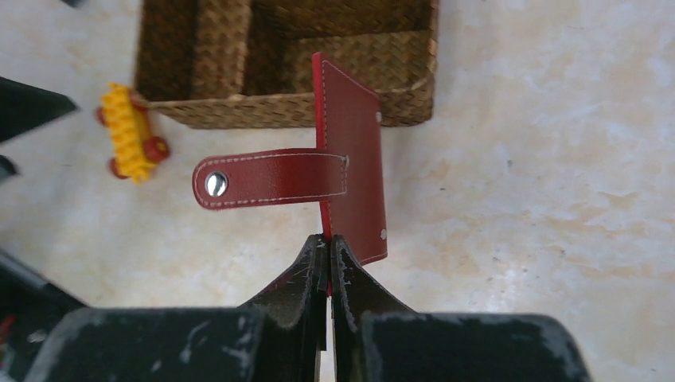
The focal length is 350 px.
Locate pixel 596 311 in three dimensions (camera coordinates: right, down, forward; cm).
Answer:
(20.4, 9.3, 26.8)

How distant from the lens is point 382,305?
76 mm

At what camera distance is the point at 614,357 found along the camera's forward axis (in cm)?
26.2

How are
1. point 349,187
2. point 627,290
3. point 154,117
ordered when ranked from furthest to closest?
point 154,117 > point 627,290 > point 349,187

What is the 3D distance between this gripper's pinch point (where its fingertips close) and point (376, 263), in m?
0.175

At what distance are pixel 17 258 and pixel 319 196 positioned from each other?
48.9 cm

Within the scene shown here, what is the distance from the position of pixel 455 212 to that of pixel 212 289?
0.251 m

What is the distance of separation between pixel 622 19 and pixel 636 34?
0.057 feet

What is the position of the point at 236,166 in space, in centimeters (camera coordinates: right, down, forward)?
(-3.9, -1.0, 13.1)

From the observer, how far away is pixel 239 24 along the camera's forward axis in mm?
374

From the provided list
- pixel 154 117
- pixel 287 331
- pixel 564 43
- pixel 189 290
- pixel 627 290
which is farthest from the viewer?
pixel 154 117

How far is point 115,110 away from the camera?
0.369 m

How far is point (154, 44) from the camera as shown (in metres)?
0.326

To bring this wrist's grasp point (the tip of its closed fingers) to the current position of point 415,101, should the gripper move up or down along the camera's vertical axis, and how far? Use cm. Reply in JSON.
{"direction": "up", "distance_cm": 9.0}

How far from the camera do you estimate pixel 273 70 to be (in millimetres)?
336

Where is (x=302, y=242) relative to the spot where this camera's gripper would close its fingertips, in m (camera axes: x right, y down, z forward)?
(-0.030, 0.027, 0.184)

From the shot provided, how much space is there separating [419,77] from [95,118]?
38.4cm

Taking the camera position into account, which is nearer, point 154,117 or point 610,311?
point 610,311

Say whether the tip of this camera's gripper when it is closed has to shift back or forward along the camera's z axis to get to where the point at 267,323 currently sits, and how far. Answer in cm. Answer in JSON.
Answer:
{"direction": "back", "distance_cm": 11.1}

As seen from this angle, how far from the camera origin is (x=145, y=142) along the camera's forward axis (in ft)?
1.192

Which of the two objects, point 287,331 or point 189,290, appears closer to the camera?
point 287,331

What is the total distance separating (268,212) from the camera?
345 mm

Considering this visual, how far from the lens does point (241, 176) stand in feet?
0.431

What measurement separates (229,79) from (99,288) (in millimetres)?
278

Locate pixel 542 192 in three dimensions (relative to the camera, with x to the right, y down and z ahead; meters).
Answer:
(0.171, 0.000, 0.286)

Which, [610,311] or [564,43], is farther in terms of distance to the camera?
[564,43]

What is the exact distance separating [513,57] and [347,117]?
22.1 cm
